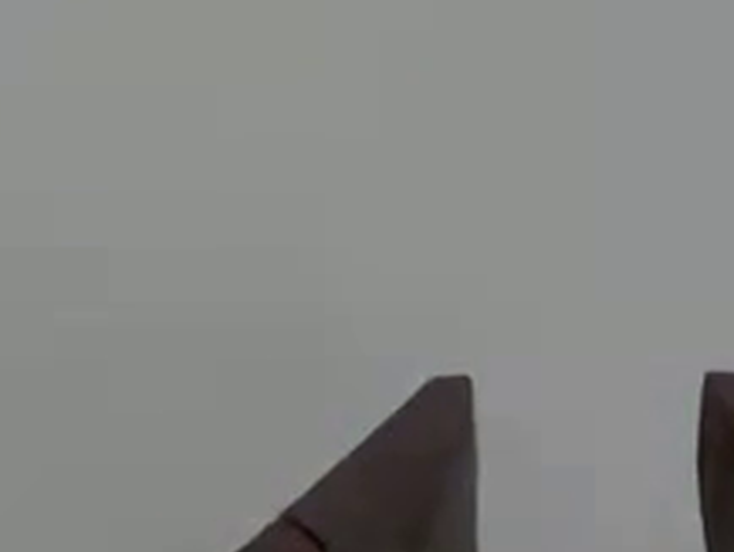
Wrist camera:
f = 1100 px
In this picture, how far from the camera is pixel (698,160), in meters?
Around 0.231 m.
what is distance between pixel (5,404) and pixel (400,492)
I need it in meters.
Around 0.159 m.
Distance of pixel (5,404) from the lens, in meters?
Around 0.221 m.
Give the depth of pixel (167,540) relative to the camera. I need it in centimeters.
Around 21.7 cm.
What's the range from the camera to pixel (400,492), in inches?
Around 3.1 in.
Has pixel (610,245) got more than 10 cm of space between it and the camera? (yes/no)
Yes.
